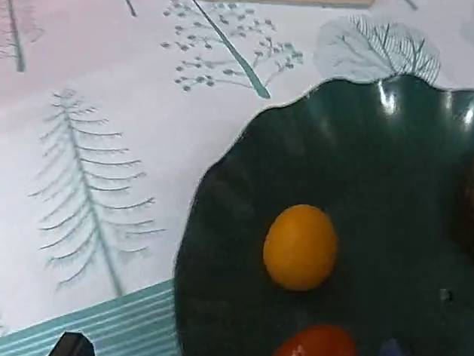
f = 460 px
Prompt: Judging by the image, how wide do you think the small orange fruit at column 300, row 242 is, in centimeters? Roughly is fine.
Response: 3 centimeters

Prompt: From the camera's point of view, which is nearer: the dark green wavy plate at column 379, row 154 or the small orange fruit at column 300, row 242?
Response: the small orange fruit

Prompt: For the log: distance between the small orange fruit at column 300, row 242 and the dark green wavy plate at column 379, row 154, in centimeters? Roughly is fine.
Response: 8 centimeters

